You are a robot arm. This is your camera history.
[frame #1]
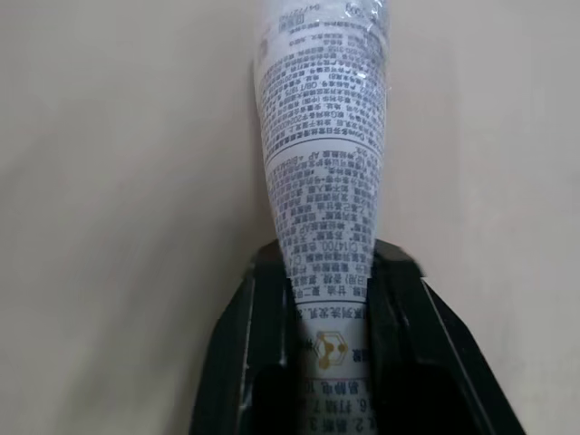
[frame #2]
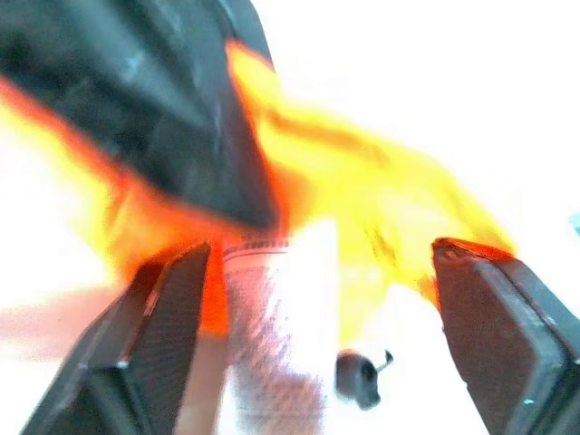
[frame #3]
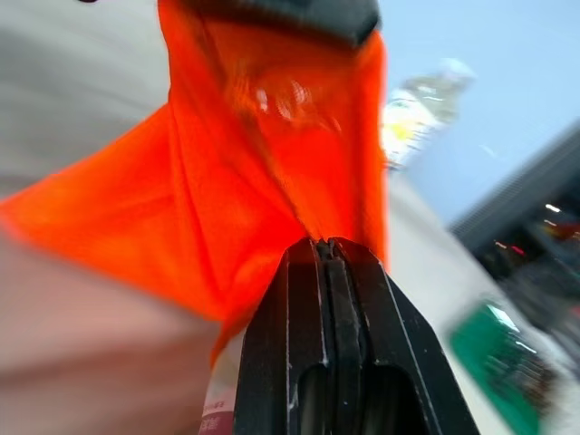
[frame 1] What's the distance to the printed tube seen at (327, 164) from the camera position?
7.5 cm
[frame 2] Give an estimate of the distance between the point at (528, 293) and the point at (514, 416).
2.2 cm
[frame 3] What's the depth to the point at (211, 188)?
11.0 cm
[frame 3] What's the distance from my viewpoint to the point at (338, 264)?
7.6 cm
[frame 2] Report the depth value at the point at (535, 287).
6.9 cm
